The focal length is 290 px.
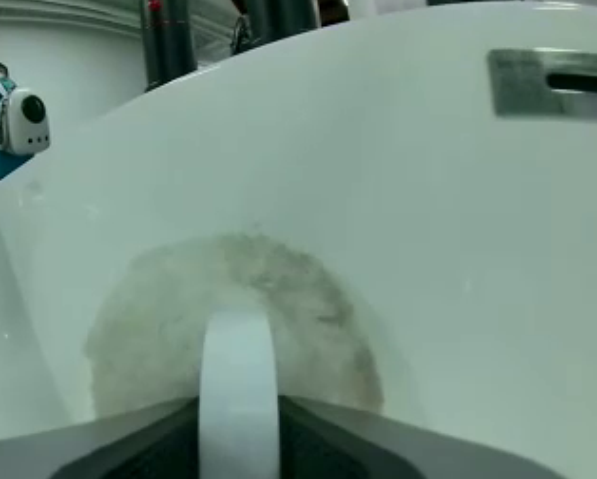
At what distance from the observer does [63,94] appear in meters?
2.136

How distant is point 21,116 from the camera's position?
1.065 m

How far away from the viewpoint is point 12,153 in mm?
1088

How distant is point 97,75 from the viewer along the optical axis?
2.471 m

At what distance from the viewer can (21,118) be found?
42.08 inches

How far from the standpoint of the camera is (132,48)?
2826 millimetres

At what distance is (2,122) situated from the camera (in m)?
1.009
